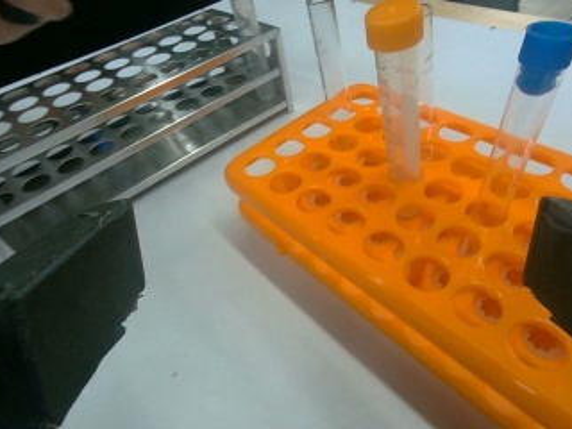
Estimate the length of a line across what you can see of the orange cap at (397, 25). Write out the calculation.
Actual span ≈ 2.0 cm
Edges: (367, 25), (422, 25)
Span in the image = 422 − 367 = 55 px
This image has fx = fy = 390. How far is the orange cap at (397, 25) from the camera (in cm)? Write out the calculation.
Depth = focal length × actual span / span in the image = 390 × 2.0 / 55 = 14.2 cm
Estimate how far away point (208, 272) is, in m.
0.234
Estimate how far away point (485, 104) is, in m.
0.318
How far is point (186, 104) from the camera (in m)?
0.295
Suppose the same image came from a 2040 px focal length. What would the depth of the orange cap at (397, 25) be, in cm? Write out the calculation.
Depth = focal length × actual span / span in the image = 2040 × 2.0 / 55 = 74.2 cm
